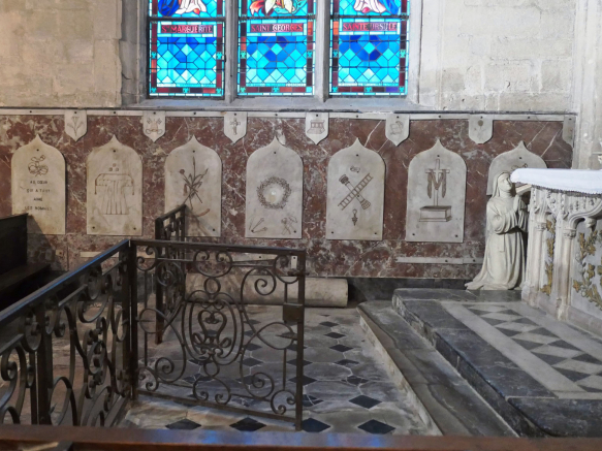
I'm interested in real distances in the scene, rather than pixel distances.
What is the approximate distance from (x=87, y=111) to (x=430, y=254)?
11.6 ft

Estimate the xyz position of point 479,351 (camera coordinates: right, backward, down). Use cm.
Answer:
(107, -373, 75)

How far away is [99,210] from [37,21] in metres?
1.86

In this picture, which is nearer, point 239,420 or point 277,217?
point 239,420

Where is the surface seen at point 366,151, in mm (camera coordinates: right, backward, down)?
(613, -5843, -701)

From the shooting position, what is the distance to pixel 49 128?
5842 millimetres

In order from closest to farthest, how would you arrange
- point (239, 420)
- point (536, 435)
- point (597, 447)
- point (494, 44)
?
1. point (597, 447)
2. point (536, 435)
3. point (239, 420)
4. point (494, 44)

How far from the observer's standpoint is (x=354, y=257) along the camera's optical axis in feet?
19.5

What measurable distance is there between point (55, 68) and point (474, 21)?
3.95 m

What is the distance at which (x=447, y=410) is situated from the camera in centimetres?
318

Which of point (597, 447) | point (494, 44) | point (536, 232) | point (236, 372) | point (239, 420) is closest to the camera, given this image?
point (597, 447)

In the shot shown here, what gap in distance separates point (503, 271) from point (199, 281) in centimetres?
274

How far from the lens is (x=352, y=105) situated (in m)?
6.00

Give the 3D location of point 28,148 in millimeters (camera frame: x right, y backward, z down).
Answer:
(-2606, -5858, -740)

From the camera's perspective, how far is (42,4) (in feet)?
18.9

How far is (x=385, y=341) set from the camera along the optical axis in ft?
14.3

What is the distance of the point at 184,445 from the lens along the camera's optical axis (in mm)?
988

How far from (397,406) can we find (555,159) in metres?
3.33

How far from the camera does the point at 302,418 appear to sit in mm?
3193

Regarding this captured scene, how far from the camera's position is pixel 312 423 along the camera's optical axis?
322 centimetres

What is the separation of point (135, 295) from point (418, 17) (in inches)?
160

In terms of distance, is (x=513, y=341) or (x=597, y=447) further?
(x=513, y=341)
